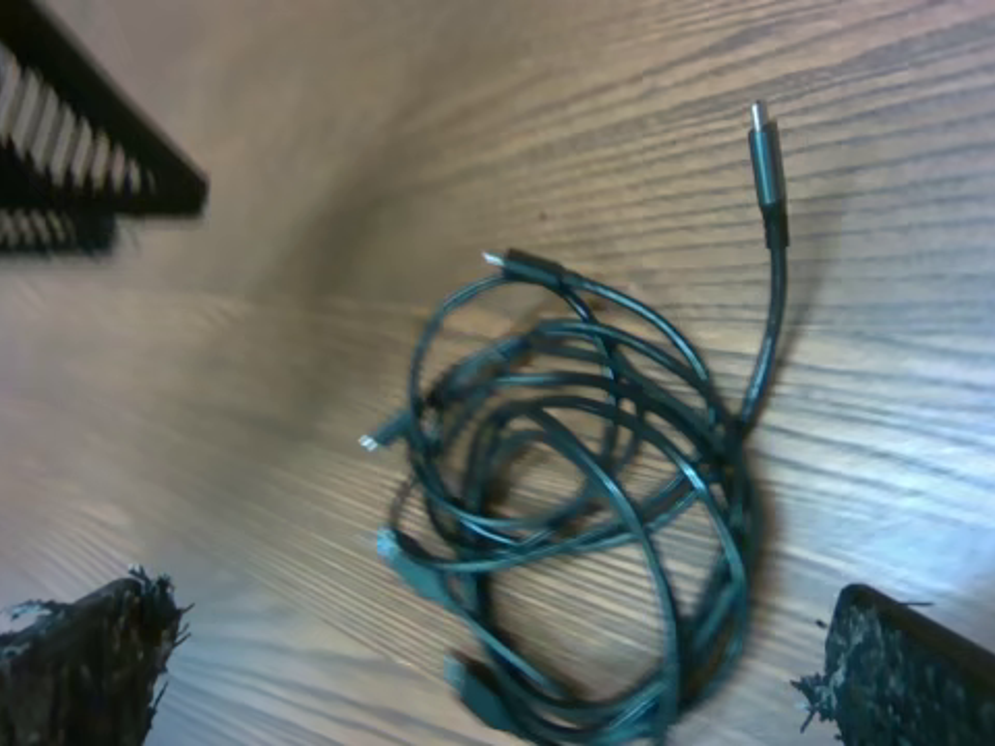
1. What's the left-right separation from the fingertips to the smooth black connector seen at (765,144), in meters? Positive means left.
-0.08
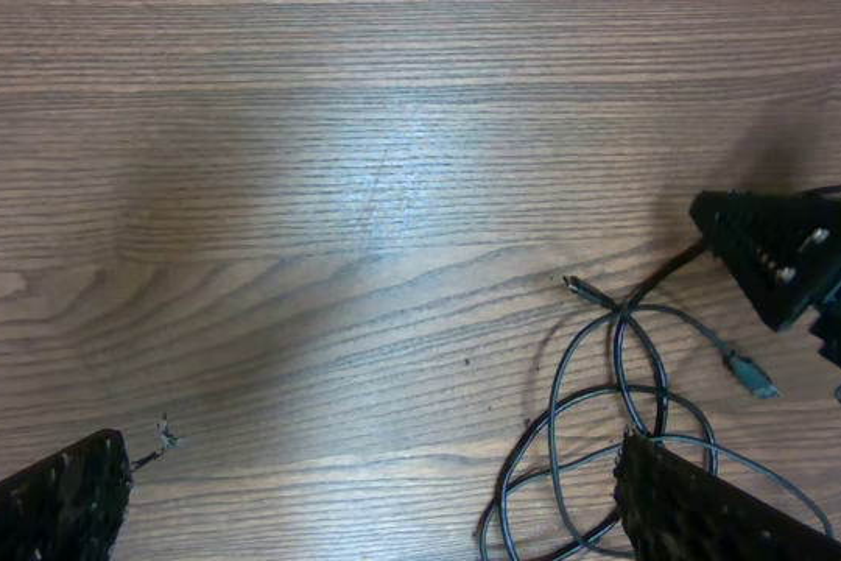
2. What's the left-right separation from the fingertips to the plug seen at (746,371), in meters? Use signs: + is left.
-0.24
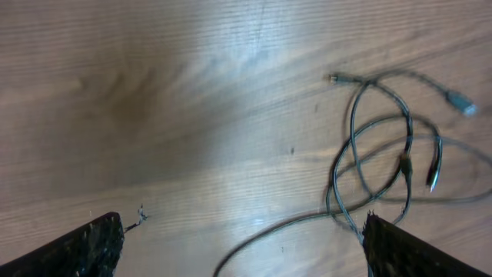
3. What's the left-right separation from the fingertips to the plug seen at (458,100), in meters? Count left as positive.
-0.26
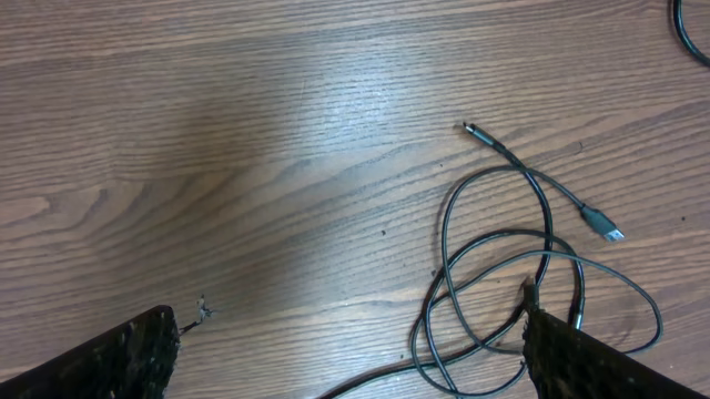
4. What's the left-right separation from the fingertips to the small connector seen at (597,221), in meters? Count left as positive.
-0.21
